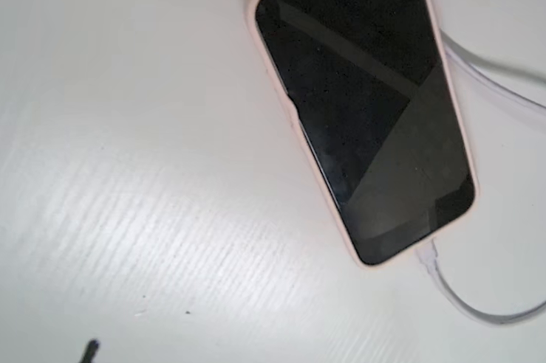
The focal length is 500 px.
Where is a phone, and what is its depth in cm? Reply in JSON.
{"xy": [340, 16], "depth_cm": 20.5}
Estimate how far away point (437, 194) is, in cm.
24.6
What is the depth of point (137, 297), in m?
0.221
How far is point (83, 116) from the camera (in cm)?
19.5
